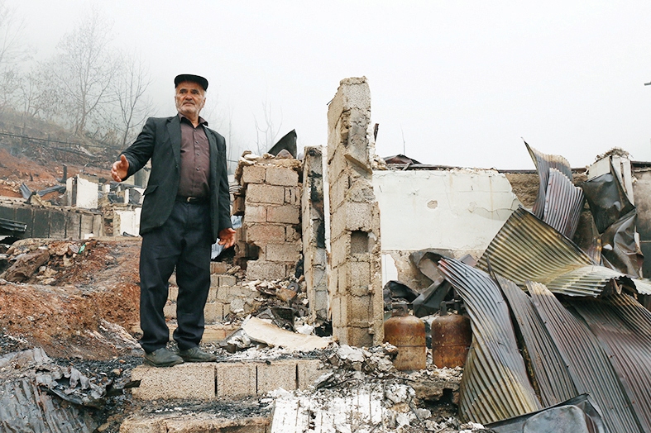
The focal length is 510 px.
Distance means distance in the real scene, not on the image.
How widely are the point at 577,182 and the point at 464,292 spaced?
504cm

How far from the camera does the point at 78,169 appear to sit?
1441 inches

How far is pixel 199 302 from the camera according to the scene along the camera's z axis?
3.65m

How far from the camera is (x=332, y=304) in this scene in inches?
216

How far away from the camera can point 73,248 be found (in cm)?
1067

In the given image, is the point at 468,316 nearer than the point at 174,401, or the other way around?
the point at 174,401

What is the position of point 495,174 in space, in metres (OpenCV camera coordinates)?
(2.84, -0.70, 8.58)

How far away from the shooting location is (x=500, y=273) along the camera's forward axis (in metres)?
5.77

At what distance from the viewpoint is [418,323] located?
13.9ft

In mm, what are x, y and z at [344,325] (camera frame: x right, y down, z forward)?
(168, 965, 4535)

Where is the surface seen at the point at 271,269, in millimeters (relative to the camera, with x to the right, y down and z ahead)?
(-936, 929, 8961)

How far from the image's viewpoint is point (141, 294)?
342 centimetres

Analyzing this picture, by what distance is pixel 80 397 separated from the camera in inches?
128

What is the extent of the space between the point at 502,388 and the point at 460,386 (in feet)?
1.40

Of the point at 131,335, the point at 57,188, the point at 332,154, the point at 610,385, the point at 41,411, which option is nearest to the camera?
the point at 41,411

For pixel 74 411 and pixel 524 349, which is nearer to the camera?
pixel 74 411

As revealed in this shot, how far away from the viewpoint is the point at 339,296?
4.80 meters

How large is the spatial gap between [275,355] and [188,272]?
1146 millimetres

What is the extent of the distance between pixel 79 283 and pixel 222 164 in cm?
617

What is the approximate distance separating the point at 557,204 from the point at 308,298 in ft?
12.8

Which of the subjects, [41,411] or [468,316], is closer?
[41,411]

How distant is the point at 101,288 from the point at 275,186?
3.33 m

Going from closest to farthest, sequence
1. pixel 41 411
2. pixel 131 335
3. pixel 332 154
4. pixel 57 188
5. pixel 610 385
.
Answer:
1. pixel 41 411
2. pixel 610 385
3. pixel 332 154
4. pixel 131 335
5. pixel 57 188
